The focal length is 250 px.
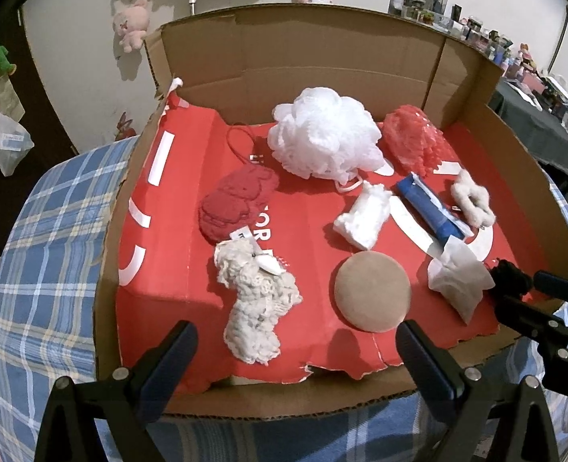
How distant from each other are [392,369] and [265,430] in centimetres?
8.1

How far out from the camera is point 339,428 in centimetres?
10.3

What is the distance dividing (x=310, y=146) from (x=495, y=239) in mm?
206

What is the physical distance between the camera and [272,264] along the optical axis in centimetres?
15.0

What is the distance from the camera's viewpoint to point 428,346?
0.07 meters

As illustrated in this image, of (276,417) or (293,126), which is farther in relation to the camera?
(293,126)

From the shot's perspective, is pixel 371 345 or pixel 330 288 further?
pixel 330 288

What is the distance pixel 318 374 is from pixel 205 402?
6.7cm

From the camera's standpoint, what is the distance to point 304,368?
0.12 m

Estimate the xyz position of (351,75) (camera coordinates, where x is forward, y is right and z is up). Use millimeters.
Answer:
(211, 67, 164)

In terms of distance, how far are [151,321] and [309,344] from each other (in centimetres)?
9.6

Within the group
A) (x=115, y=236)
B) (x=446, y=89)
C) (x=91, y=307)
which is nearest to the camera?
(x=115, y=236)

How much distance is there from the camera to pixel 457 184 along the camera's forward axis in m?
0.19

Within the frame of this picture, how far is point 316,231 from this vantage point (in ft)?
0.59

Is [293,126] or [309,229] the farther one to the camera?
[309,229]

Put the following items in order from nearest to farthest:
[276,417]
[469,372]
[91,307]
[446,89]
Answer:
[469,372], [276,417], [91,307], [446,89]

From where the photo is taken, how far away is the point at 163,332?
12.1cm

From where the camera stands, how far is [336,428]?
10.3 centimetres

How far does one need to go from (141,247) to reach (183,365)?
0.09 m

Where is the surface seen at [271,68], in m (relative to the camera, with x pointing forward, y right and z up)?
(0.202, -0.014, 0.159)

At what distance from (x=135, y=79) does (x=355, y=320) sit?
4.359 feet

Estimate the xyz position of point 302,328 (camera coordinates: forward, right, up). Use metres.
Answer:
(0.144, 0.011, -0.060)

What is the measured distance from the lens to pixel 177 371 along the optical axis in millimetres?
80
